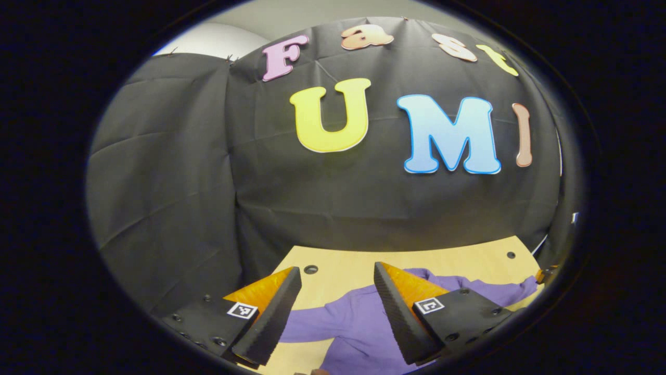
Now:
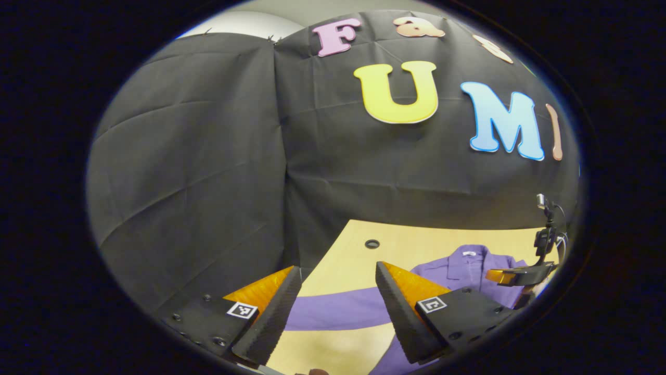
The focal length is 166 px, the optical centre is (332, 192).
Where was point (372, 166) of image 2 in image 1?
[306, 195]
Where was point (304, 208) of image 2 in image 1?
[253, 234]
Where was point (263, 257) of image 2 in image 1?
[223, 280]
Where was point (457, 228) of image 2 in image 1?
[401, 250]
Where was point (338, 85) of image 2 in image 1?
[276, 113]
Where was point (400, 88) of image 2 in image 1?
[332, 112]
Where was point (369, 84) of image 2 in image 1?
[302, 110]
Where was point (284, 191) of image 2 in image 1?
[236, 219]
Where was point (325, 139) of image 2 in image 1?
[265, 169]
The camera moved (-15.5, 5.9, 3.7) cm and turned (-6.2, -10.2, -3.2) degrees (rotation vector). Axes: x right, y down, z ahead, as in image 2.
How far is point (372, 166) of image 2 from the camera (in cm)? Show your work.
In image 1: (306, 195)
Lens distortion: small
Without the rotation = (306, 195) rotated by (6.2, 10.2, 3.2) degrees = (336, 176)
Parallax in x = 336 − 372 = -36 px
Pixels from centre = 336 − 332 = 4 px
Depth = (focal length × move right − pixels from centre × move ahead) / parallax = (166 × (-15.5) − 4 × 3.7) / (-36) = (-2573 − 14.8) / (-36) = -2587.8 / (-36) = 71.9 cm
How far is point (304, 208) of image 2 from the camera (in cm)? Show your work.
In image 1: (253, 234)
Lens distortion: too large to triangulate
Depth ≈ 96.2 cm
